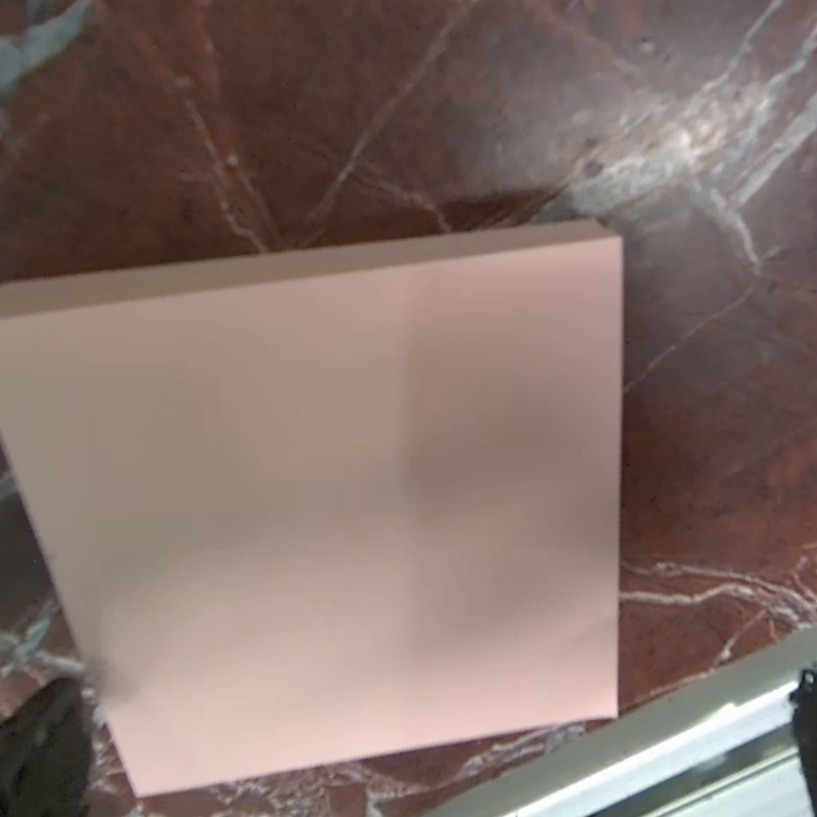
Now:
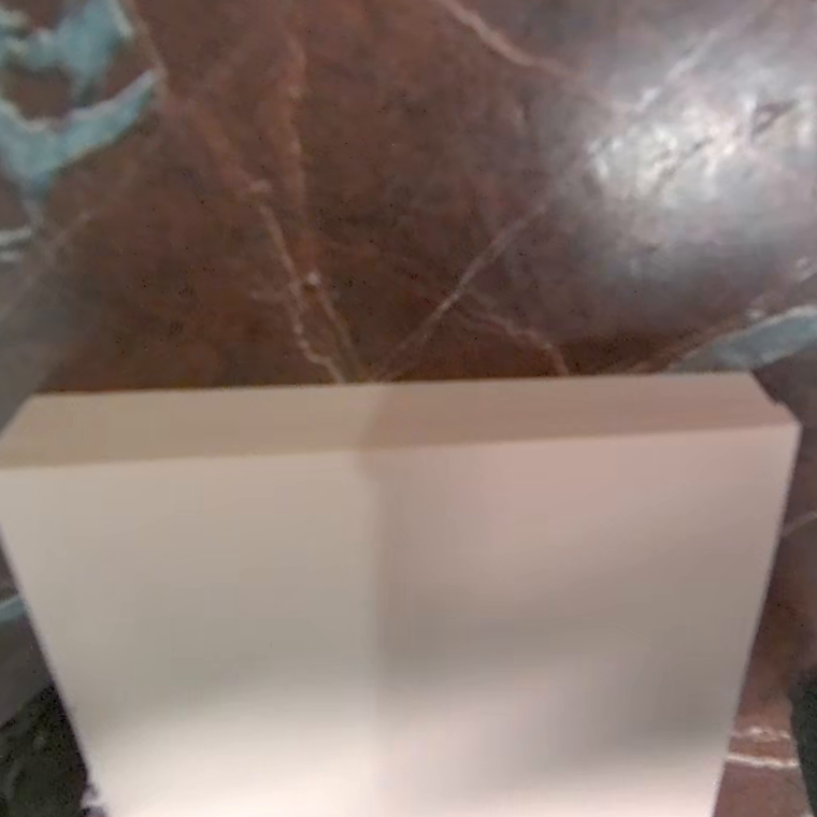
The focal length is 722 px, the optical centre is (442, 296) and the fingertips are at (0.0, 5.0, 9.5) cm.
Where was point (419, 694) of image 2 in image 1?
[361, 546]
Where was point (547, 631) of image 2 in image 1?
[455, 460]
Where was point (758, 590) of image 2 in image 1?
[617, 403]
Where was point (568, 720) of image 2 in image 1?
[489, 562]
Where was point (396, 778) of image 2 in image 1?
[351, 635]
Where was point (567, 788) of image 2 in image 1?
[498, 635]
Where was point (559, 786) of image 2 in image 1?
[492, 633]
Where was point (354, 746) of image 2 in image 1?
[311, 605]
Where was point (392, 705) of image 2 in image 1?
[340, 559]
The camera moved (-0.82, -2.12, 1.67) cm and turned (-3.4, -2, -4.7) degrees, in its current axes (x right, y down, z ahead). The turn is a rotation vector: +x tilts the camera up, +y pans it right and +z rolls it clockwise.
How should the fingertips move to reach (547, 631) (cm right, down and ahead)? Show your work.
Match in image 1: (455, 460)
Lens distortion: small
Corrected for the turn = (455, 460) rotated by (3.4, 2, 4.7) degrees = (468, 417)
Parallax in y = 417 - 631 = -214 px
Pixels from centre = 417 - 296 = 121 px
Depth = (focal length * move down - pixels from centre * move ahead) / parallax = (722 * (-2.12) - 121 * 1.67) / (-214) = (-1530.64 - 202.07) / (-214) = -1732.71 / (-214) = 8.1 cm
Right of the camera ~ 1.2 cm
Down from the camera ~ 3.5 cm
Offset = (right, down, depth) - fingertips = (1.2, 3.5, 8.1) - (0.0, 5.0, 9.5) = (1.2, -1.5, -1.4) cm
Between the fingers? no
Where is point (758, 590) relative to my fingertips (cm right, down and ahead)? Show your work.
Match in image 1: (617, 403)
Lens distortion: small
Corrected for the turn = (617, 403) rotated by (3.4, 2, 4.7) degrees = (635, 375)
Parallax in y = 375 - 590 = -215 px
Pixels from centre = 375 - 296 = 79 px
Depth = (focal length * move down - pixels from centre * move ahead) / parallax = (722 * (-2.12) - 79 * 1.67) / (-215) = (-1530.64 - 131.93) / (-215) = -1662.57 / (-215) = 7.7 cm
Right of the camera ~ 3.4 cm
Down from the camera ~ 2.9 cm
Offset = (right, down, depth) - fingertips = (3.4, 2.9, 7.7) - (0.0, 5.0, 9.5) = (3.4, -2.1, -1.8) cm
Between the fingers? no
